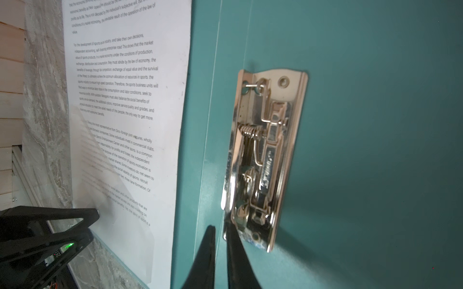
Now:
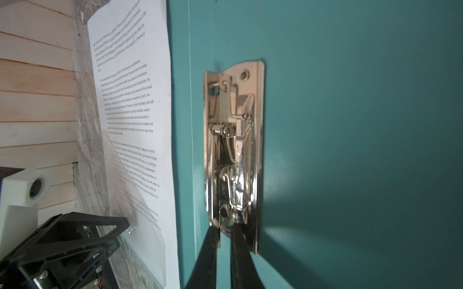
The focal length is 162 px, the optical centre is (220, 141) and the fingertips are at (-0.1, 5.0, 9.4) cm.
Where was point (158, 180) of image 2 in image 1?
[153, 172]
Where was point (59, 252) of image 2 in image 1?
[13, 252]
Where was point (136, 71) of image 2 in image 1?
[136, 46]
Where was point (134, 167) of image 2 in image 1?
[118, 154]
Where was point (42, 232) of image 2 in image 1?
out of view
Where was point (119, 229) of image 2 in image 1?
[87, 222]
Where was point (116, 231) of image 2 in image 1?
[83, 225]
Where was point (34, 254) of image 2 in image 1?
out of view
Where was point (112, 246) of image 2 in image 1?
[86, 239]
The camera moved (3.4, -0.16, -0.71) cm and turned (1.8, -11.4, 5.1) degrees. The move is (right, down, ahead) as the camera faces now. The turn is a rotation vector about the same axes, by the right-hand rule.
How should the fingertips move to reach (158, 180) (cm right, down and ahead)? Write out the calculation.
In image 1: (153, 172)
Lens distortion: small
Corrected for the turn = (153, 172) rotated by (-1.8, 11.4, -5.1) degrees = (191, 180)
Disparity in x = 191 − 158 = 33 px
Pixels from centre = 191 − 220 = -29 px
Depth = (focal length × move right − pixels from centre × move ahead) / disparity = (162 × 3.4 − (-29) × (-0.71)) / 33 = (550.8 − 20.59) / 33 = 530.21 / 33 = 16.1 cm
Right of the camera ≈ -6.1 cm
Down from the camera ≈ 3.6 cm
From the fingertips = (right, down, depth) − fingertips = (-6.1, 3.6, 16.1) − (-0.1, 5.0, 9.4) = (-6.0, -1.4, 6.7) cm
Would the fingertips close on that exact spot? no
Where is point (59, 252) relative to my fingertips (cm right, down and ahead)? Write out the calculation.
In image 1: (13, 252)
Lens distortion: small
Corrected for the turn = (13, 252) rotated by (-1.8, 11.4, -5.1) degrees = (87, 252)
Disparity in x = 87 − 59 = 28 px
Pixels from centre = 87 − 220 = -133 px
Depth = (focal length × move right − pixels from centre × move ahead) / disparity = (162 × 3.4 − (-133) × (-0.71)) / 28 = (550.8 − 94.43) / 28 = 456.37 / 28 = 16.3 cm
Right of the camera ≈ -16.3 cm
Down from the camera ≈ 10.5 cm
From the fingertips = (right, down, depth) − fingertips = (-16.3, 10.5, 16.3) − (-0.1, 5.0, 9.4) = (-16.2, 5.5, 6.9) cm
Would the fingertips close on that exact spot? no
